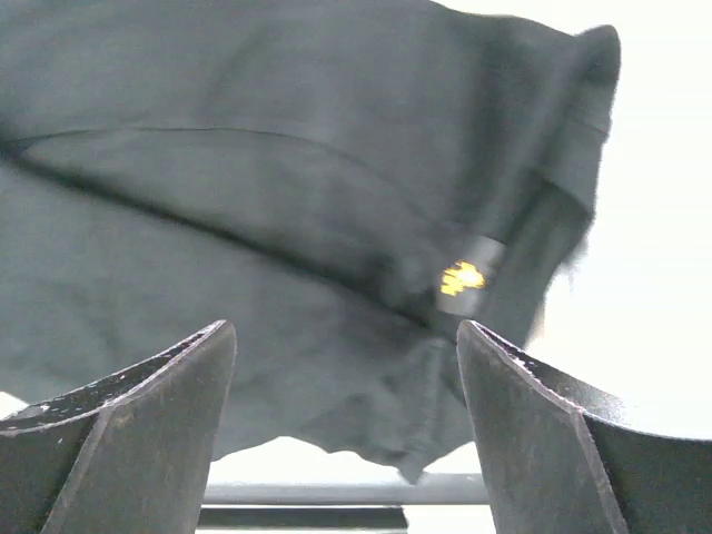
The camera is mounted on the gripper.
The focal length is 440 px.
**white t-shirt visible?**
no

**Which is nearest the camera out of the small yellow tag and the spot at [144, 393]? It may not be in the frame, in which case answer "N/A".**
spot at [144, 393]

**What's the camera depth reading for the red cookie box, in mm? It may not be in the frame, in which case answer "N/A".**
N/A

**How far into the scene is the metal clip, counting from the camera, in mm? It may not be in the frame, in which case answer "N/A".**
N/A

